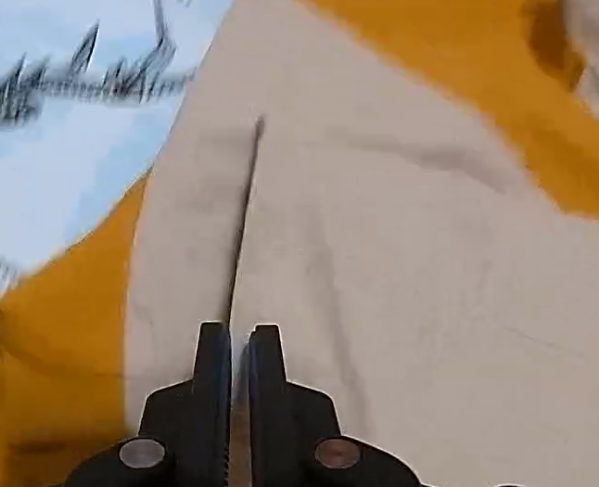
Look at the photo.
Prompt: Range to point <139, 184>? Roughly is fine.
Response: 7 inches.

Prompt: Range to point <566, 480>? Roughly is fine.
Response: 7 inches.

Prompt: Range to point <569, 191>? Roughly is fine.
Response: 9 inches.

